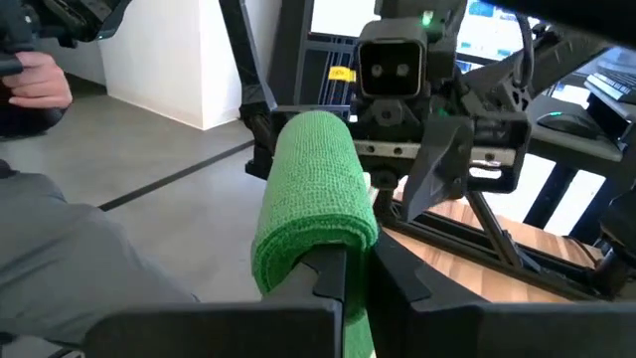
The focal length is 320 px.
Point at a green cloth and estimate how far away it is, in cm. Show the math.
Location: (316, 213)
Opposite edges: (257, 231), (376, 236)
Apparent span = sqrt((376 - 257)^2 + (236 - 231)^2) = 119 px
Physical span ≈ 3.3 cm
Distance from the camera = focal length * physical span / apparent span = 320 * 3.3 / 119 = 8.9 cm
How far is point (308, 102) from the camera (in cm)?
274.5
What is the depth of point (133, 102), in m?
2.986
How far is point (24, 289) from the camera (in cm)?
45.7
